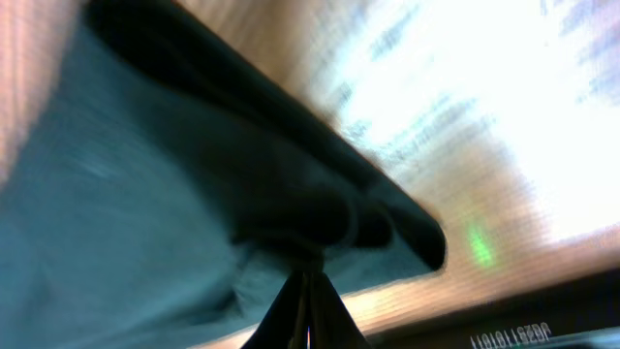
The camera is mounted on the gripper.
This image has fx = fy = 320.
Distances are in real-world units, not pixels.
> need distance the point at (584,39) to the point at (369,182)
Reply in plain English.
The distance of the point at (584,39) from the point at (369,182) is about 6.6 cm.
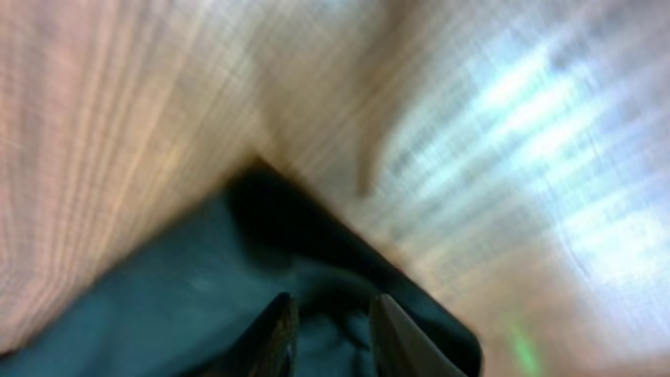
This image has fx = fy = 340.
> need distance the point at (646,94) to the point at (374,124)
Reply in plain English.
The distance of the point at (646,94) from the point at (374,124) is about 6.2 cm.
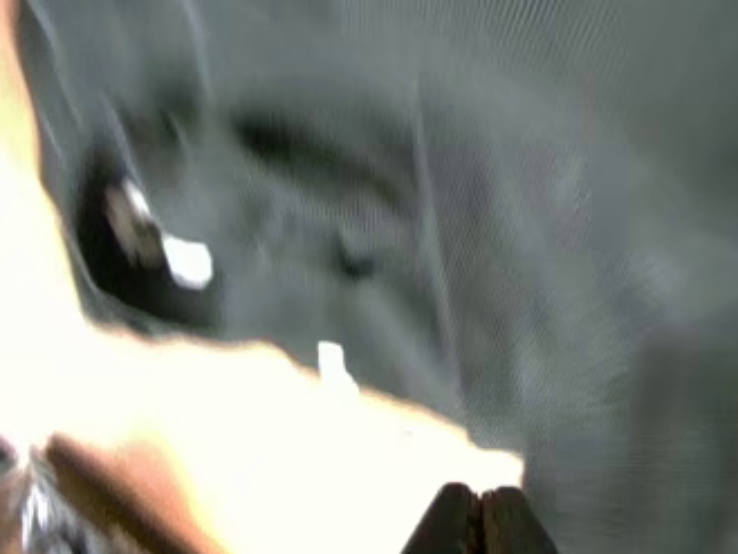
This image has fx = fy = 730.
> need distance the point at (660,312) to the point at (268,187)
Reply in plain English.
The distance of the point at (660,312) from the point at (268,187) is about 13.1 cm.
